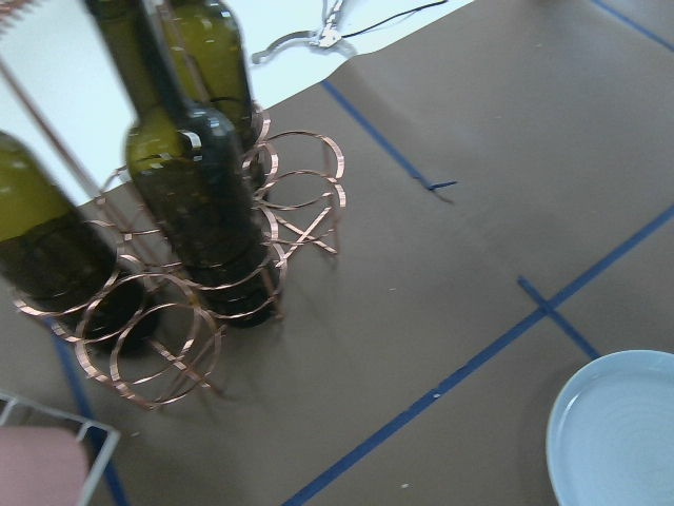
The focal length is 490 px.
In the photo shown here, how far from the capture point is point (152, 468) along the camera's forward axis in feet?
1.355

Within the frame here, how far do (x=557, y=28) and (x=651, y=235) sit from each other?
329 mm

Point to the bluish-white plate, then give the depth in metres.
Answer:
(615, 432), 0.406 metres

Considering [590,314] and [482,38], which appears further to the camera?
[482,38]

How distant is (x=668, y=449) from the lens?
39.9cm

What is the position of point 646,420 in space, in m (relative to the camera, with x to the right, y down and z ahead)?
(0.259, 0.138, 0.410)

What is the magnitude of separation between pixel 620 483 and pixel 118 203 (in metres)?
0.553

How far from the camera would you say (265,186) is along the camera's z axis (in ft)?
1.765

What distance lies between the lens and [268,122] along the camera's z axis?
54.6cm

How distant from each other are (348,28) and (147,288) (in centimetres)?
44.8

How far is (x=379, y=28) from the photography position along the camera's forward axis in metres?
0.679

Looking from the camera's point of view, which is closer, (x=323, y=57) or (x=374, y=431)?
(x=374, y=431)

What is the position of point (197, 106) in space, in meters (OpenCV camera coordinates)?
(-0.088, -0.093, 0.307)

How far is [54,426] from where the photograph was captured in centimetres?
43.1

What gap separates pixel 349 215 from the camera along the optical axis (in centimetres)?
52.9

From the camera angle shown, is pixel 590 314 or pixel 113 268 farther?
pixel 590 314

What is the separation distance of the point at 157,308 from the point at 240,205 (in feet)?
0.576

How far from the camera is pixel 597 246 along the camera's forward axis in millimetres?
498
